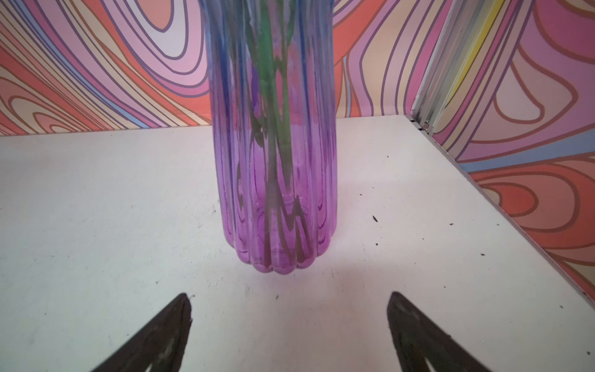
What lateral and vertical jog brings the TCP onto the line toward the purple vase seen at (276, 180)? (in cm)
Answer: 0.4 cm to the left and 3.1 cm up.
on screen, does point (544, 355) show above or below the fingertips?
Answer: Below.
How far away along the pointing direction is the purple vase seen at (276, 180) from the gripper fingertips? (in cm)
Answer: ~5.7 cm.
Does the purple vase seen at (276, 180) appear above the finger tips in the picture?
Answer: Yes.
